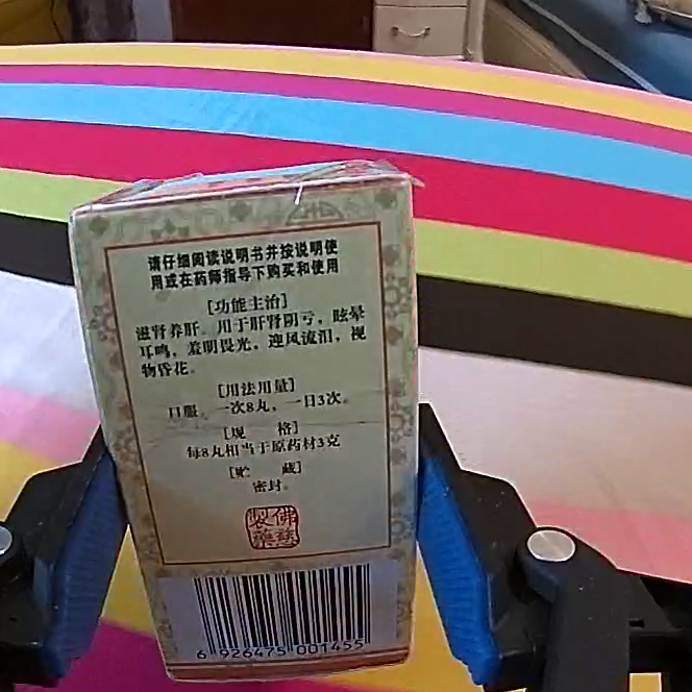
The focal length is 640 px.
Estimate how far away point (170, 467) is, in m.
0.095
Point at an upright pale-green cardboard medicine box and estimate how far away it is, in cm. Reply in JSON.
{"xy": [254, 420], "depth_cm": 9.3}
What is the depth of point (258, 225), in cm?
8.8
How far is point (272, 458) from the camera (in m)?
0.095
